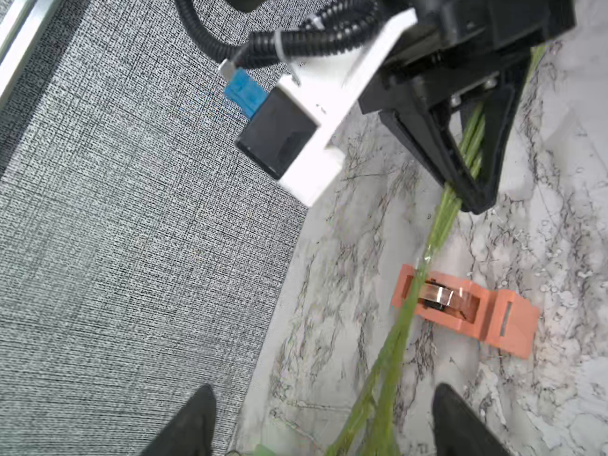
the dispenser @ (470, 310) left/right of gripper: Right.
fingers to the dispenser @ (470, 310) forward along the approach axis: 14.0 centimetres.
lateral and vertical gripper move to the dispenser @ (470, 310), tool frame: Right: 12.8 centimetres / down: 9.2 centimetres.
